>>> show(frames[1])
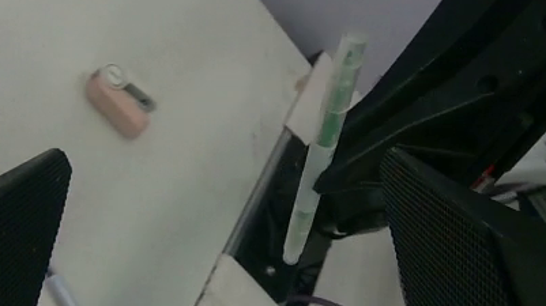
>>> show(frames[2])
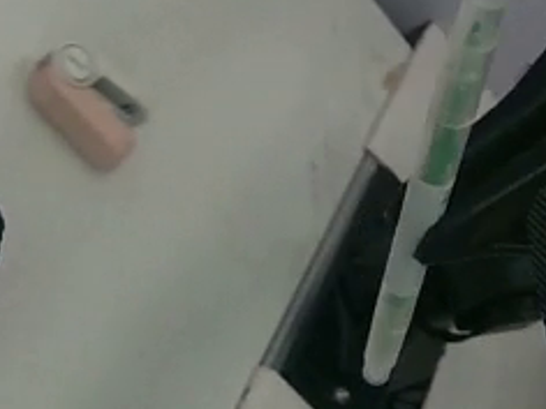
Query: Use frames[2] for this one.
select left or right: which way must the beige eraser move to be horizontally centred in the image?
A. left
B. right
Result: B
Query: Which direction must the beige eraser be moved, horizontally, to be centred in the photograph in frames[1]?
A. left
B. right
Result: B
